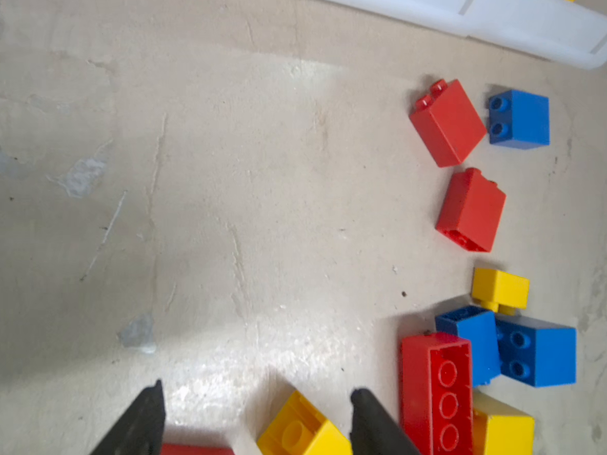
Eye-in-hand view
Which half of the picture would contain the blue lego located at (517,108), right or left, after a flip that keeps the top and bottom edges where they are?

Left.

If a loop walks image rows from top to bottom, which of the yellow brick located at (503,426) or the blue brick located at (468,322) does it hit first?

The blue brick.

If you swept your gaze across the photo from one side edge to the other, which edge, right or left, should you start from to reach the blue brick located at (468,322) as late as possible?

Left.

